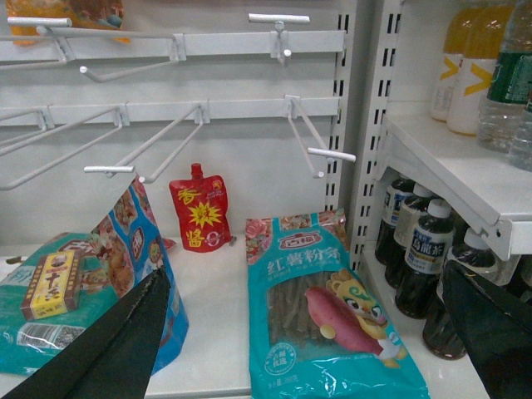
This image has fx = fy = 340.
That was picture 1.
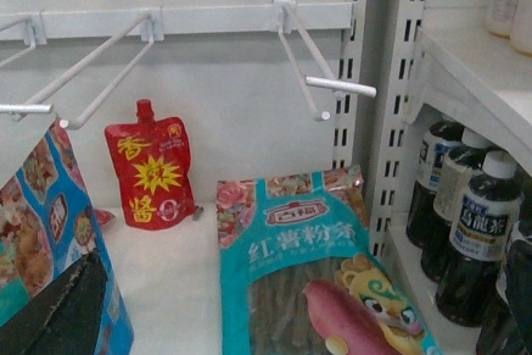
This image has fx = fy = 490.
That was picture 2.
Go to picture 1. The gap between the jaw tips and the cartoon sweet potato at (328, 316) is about 0.371 metres.
